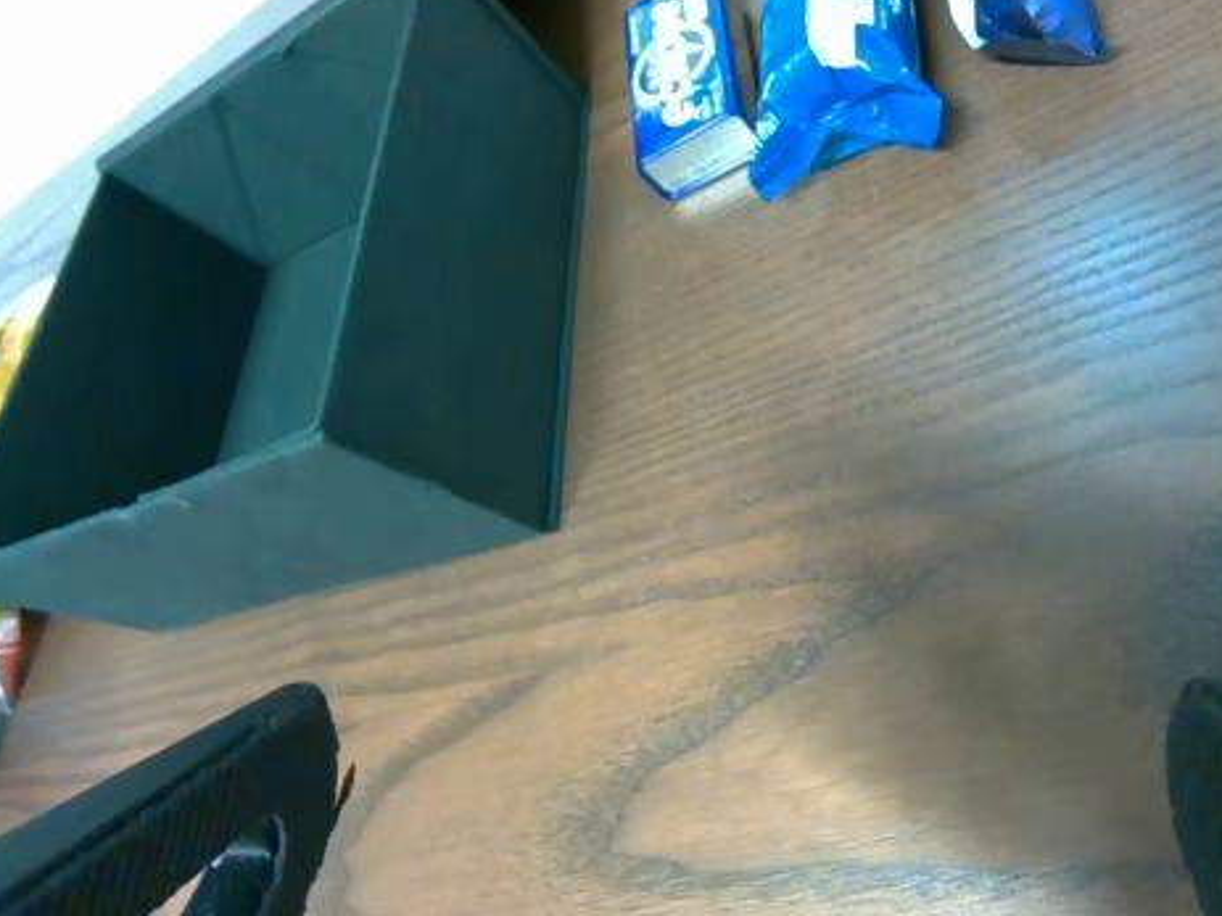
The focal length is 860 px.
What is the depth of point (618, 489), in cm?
24.8
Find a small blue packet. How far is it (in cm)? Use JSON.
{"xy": [848, 101], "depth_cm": 22.6}
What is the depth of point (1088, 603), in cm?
17.2
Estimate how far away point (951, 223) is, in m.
0.22
